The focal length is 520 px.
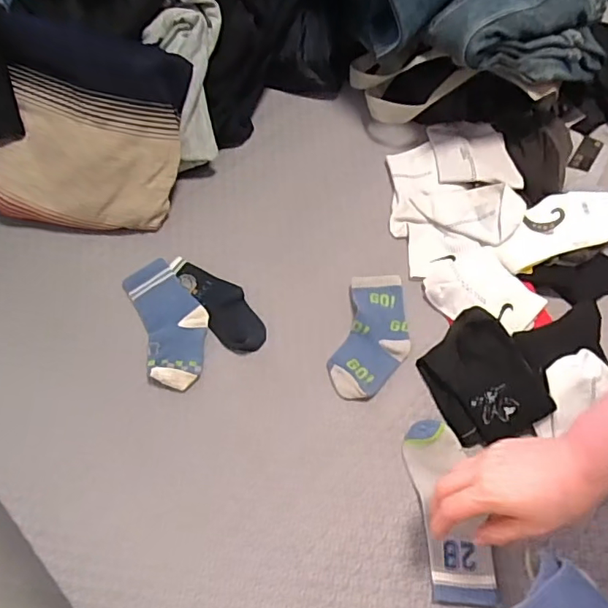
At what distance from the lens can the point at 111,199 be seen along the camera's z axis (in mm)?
666

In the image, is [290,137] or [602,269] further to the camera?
[290,137]

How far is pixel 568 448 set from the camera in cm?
40.4

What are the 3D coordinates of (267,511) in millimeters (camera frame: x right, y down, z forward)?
(-39, 217, 548)

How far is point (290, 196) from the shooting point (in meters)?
0.755

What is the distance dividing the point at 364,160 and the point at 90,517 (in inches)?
23.14

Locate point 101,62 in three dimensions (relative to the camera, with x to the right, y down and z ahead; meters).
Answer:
(-0.248, -0.296, 0.631)

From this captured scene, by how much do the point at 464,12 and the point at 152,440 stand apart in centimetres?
63.8

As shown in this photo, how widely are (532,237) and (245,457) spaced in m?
0.435

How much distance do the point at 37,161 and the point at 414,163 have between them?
514 millimetres

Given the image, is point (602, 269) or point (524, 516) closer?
point (524, 516)

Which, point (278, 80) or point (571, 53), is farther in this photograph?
point (278, 80)

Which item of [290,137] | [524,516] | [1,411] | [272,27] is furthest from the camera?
[290,137]

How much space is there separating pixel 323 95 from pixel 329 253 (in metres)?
0.297

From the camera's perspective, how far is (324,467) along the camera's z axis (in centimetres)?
56.9

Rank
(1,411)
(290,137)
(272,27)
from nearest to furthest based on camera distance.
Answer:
1. (1,411)
2. (272,27)
3. (290,137)

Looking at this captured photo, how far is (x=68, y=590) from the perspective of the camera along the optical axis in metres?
0.510

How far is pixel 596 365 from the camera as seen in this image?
0.584 meters

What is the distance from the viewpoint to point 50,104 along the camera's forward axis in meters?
0.657

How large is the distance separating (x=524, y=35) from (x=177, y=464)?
66.4 cm

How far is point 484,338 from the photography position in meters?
0.588

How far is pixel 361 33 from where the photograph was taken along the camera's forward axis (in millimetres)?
759

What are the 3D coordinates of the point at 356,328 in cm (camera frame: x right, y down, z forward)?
(6.3, 3.0, 63.4)
